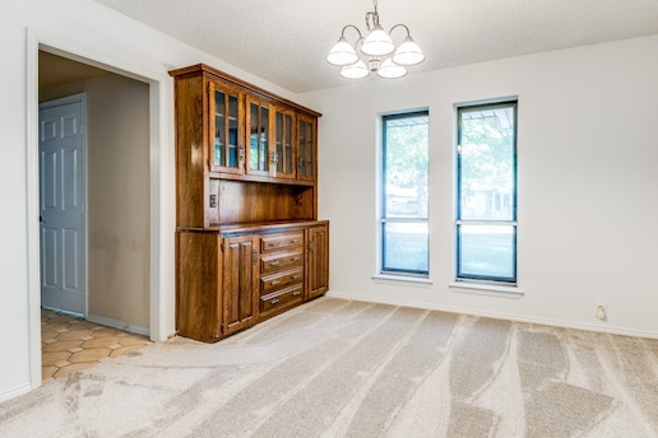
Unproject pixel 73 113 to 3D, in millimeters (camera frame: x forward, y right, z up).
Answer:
(3914, -2511, 1034)

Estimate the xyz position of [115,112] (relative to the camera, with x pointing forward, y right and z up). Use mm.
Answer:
(3573, -1916, 956)

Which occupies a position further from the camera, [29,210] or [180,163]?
[180,163]

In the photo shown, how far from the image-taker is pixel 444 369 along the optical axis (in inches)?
104

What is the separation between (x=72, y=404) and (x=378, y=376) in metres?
1.75

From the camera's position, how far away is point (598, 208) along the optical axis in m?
3.43

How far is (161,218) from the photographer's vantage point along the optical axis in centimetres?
322

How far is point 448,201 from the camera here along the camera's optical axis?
13.3 ft

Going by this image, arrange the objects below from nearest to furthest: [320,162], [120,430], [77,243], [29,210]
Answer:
[120,430] < [29,210] < [77,243] < [320,162]

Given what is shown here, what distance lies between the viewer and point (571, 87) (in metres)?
3.50

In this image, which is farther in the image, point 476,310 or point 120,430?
point 476,310

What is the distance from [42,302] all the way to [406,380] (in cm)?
398

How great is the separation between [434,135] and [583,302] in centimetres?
207

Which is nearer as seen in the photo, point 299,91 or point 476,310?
point 476,310

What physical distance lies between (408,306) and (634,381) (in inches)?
81.8

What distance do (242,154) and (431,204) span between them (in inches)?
77.8

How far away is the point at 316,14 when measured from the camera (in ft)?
9.53

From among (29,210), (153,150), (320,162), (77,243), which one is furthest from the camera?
(320,162)

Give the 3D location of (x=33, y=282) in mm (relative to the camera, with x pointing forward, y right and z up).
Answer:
(2405, -1772, -379)

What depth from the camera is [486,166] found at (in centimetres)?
400

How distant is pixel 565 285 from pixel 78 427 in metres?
3.75

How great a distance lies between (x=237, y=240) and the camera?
3343mm

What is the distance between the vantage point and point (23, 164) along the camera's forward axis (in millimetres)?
2351
